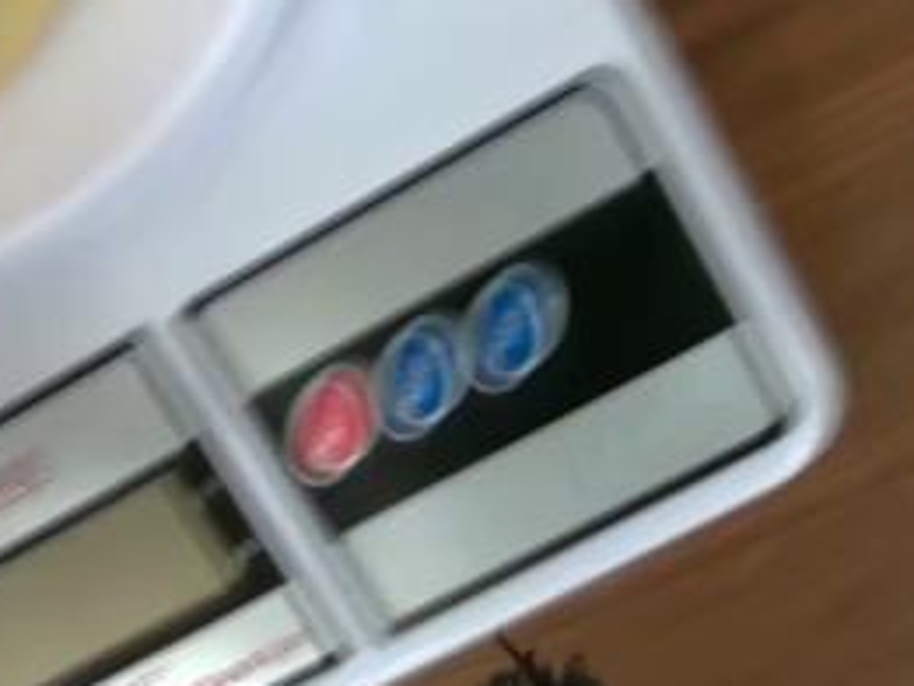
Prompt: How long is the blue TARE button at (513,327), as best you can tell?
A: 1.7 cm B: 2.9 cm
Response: A

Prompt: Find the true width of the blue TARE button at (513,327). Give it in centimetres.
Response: 1.2 cm

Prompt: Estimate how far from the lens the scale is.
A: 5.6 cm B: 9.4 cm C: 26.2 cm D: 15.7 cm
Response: D

